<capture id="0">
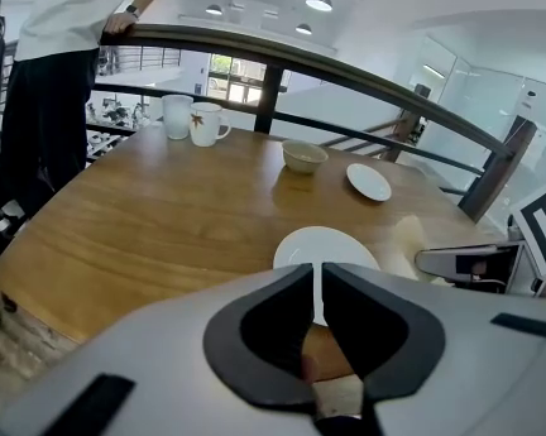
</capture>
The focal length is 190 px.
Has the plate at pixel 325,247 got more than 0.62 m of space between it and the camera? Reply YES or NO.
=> NO
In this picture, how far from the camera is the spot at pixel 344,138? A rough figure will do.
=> I'd say 2.0 m.
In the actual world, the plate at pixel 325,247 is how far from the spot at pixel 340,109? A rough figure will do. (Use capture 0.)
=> It comes to 2.0 m.
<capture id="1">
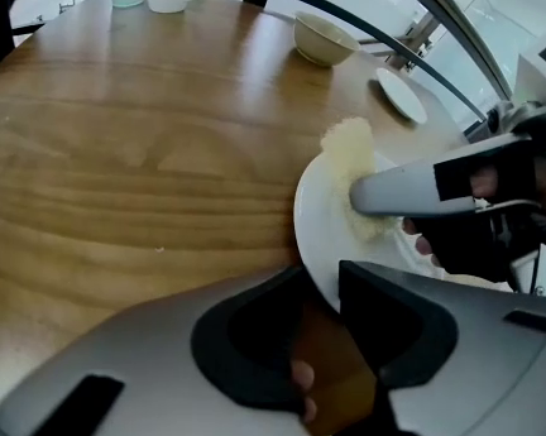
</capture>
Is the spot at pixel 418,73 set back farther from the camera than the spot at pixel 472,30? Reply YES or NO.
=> YES
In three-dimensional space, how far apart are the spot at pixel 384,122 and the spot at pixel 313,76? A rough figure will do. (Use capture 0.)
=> I'd say 2.0 m.
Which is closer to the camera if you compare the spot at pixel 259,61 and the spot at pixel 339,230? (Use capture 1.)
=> The nearer one is the spot at pixel 339,230.
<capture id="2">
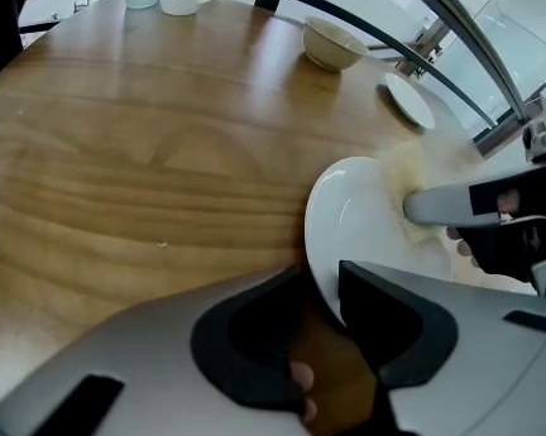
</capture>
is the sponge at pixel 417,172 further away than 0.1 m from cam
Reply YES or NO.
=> YES
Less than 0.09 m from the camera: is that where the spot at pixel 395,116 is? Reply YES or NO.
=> NO
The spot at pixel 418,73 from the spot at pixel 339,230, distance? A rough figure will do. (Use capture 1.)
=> roughly 4.3 m
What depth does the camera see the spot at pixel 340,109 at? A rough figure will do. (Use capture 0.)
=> It's about 1.8 m away.
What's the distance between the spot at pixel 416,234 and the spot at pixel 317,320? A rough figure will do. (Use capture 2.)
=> 0.1 m or so.
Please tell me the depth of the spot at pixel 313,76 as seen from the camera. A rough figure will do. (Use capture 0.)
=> 0.5 m, roughly.
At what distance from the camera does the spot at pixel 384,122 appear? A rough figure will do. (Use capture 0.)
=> Approximately 1.8 m.
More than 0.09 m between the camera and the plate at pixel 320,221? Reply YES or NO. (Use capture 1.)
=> YES
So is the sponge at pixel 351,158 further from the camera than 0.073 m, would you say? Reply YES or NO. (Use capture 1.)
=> YES
